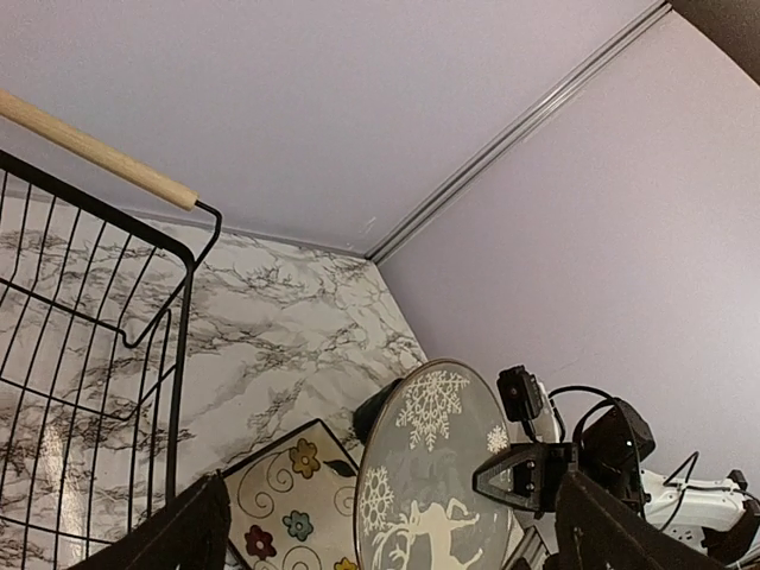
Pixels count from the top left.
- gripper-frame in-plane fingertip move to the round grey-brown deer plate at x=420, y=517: right 0.02 metres, down 0.15 metres
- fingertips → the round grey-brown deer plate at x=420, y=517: 0.18 metres
